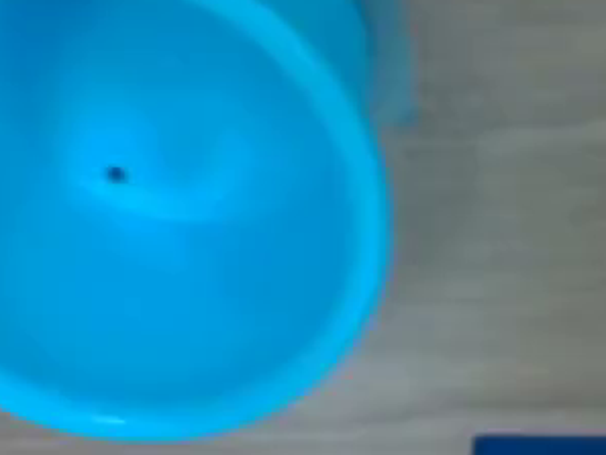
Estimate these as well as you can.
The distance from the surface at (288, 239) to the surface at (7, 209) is 61 millimeters.
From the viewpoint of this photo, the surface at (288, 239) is 260 millimeters away.
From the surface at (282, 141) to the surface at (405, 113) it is 29 millimeters.
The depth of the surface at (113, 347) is 255 millimeters.
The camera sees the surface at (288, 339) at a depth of 232 millimeters.
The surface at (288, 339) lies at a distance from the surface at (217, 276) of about 44 millimeters.
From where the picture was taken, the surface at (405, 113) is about 279 millimeters away.
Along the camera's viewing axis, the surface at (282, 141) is 276 millimeters out.
